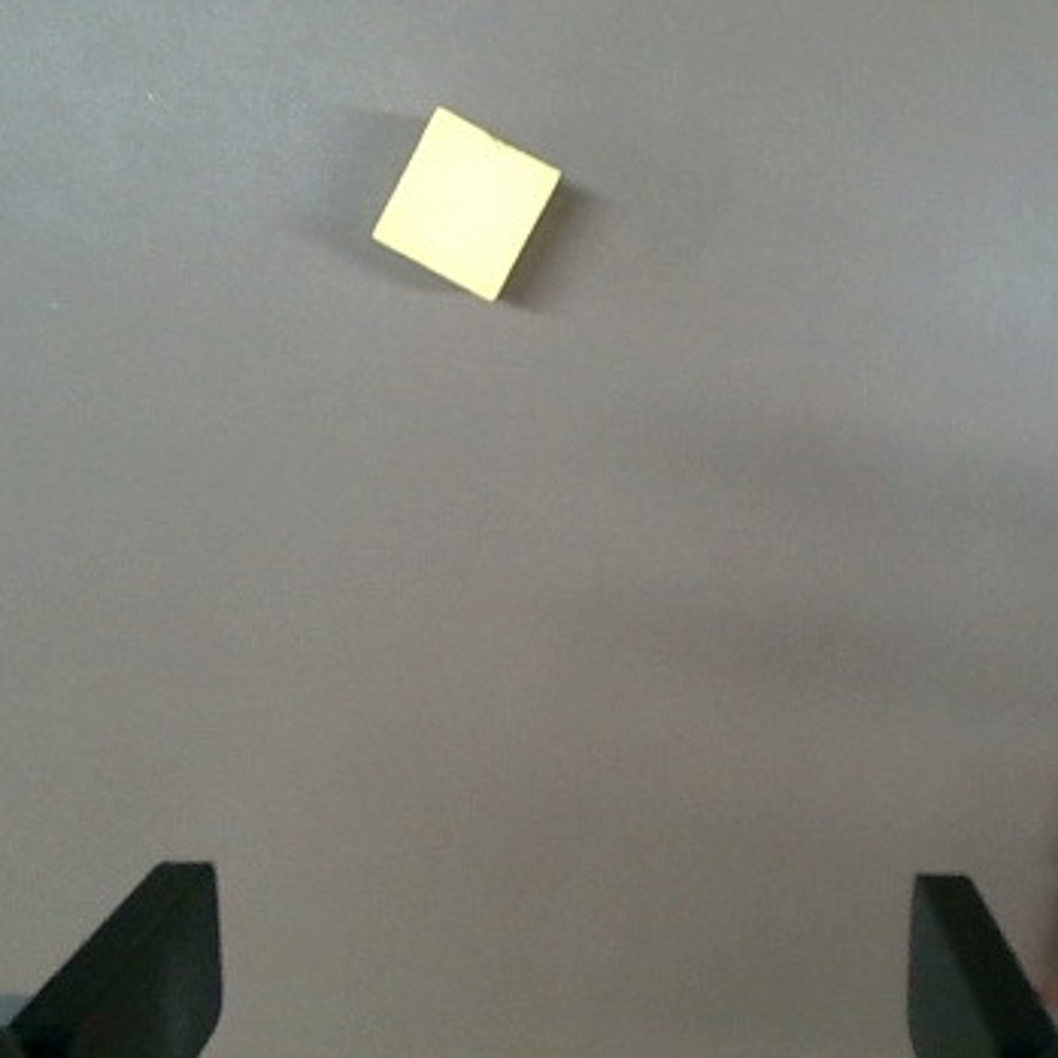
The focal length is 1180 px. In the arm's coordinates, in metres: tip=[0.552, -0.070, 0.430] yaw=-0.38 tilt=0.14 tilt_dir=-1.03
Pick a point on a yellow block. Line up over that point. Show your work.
Yellow block: at (471, 192)
Where the gripper would land: (525, 470)
Gap right in the picture ≈ -0.020 m
Gap up in the picture ≈ 0.131 m
Picture right, in the arm's axes = (cos(yaw), sin(yaw)) = (cos(-0.38), sin(-0.38)) = (0.929, -0.371)
Picture up, in the arm's axes = (-sin(yaw), cos(yaw)) = (0.371, 0.929)
Move = gap right × picture right + gap up × picture up = -0.020 × (0.929, -0.371) + 0.131 × (0.371, 0.929) = (0.030, 0.129) m
Goal = tip + move = (0.552, -0.070) + (0.030, 0.129) = (0.582, 0.059) m
Length of the move = √(0.030² + 0.129²) = 0.132 m
Lined up before the move (within 0.02 m)? 0.132 ≥ 0.02, so no
